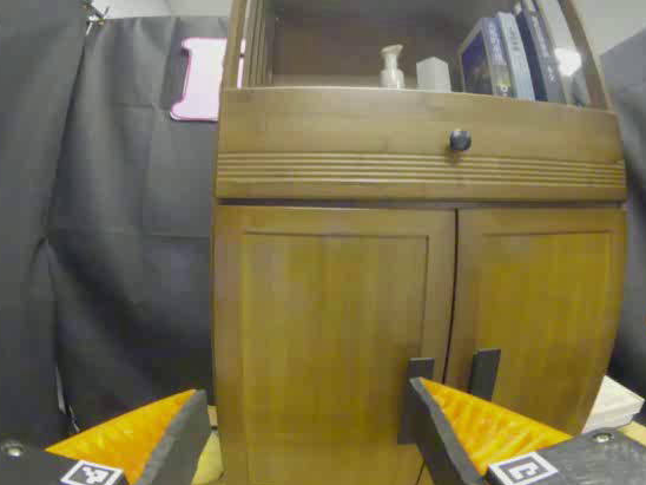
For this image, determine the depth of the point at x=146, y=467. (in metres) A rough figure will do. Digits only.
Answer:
0.08
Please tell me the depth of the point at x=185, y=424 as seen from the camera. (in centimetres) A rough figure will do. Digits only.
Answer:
11
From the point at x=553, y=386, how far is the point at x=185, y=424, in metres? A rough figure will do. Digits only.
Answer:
0.38
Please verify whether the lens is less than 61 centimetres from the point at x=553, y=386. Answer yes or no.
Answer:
yes
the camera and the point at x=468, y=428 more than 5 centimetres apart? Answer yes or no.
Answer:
yes
